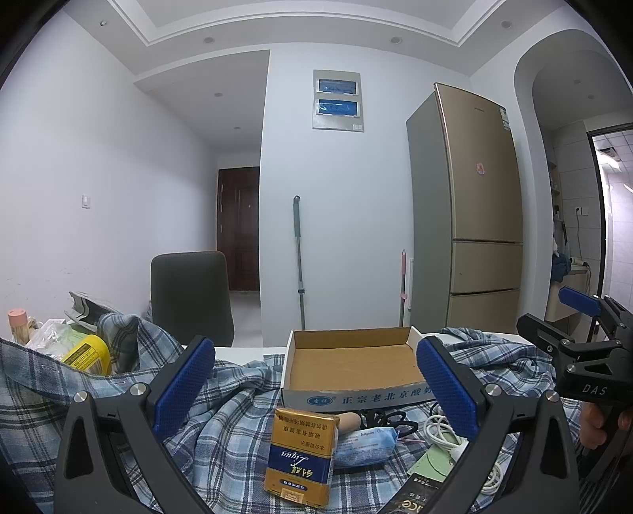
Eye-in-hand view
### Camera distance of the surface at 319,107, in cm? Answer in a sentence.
The camera is separated from the surface at 319,107 by 131.9 centimeters.

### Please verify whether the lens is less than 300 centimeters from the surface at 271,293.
yes

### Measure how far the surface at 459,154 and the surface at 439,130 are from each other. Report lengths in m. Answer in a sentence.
As the crow flies, the surface at 459,154 to the surface at 439,130 is 0.165 meters.

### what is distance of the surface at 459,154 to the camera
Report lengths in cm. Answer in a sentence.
From the viewpoint of this photo, the surface at 459,154 is 90.4 centimeters away.

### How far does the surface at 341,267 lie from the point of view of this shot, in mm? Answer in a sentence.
In this image, the depth of the surface at 341,267 is roughly 1450 millimeters.

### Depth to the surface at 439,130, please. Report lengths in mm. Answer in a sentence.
Looking through the camera, the surface at 439,130 is about 949 millimeters away.

